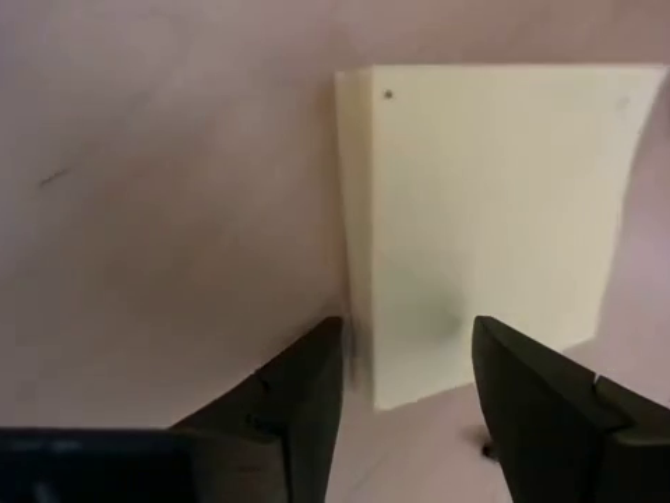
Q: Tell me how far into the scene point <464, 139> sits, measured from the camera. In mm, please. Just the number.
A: 100
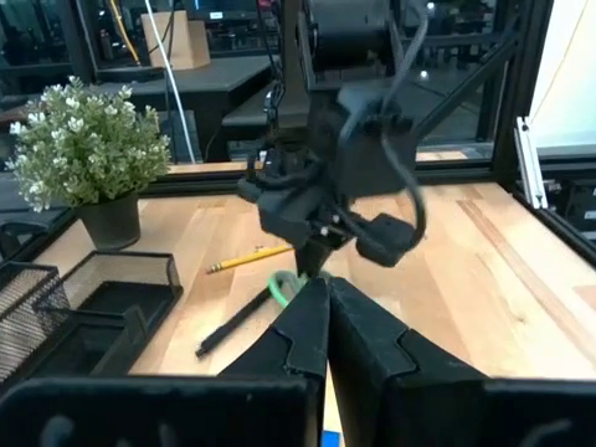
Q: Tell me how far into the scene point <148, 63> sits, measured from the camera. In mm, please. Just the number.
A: 1196
